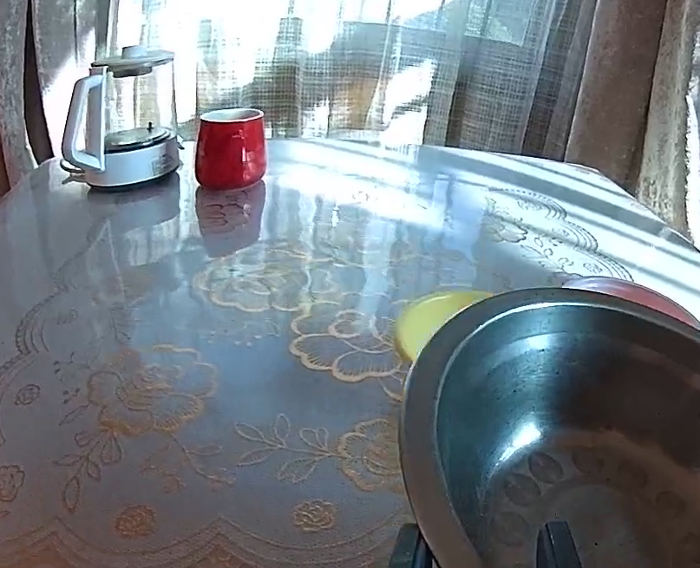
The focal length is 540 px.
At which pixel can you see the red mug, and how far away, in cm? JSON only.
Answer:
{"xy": [231, 146], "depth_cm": 60.6}

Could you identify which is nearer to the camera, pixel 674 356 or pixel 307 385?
pixel 674 356

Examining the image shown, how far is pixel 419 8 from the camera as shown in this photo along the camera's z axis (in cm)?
101.6

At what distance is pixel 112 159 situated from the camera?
615 mm

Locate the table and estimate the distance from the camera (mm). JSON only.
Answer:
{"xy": [53, 400], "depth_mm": 310}

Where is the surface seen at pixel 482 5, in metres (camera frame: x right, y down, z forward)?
(0.245, -0.626, 1.038)

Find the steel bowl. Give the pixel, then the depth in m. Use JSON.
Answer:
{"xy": [625, 434], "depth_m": 0.182}

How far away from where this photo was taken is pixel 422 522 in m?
0.110

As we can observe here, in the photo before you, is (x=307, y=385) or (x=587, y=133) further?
(x=587, y=133)

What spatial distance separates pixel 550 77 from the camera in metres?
1.074

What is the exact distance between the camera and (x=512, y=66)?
1.080m

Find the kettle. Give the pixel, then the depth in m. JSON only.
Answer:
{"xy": [118, 118], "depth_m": 0.663}

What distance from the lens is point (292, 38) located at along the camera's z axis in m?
1.067

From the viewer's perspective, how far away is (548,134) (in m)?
1.127

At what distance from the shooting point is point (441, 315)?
35.1 centimetres

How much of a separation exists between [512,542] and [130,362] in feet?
0.936

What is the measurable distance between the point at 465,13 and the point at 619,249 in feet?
2.337

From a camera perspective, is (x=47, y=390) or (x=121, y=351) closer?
(x=47, y=390)

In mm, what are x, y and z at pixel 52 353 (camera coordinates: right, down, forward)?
(-225, 37, 352)

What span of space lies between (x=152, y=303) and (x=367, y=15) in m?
0.859

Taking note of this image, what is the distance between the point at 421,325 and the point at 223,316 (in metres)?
0.156
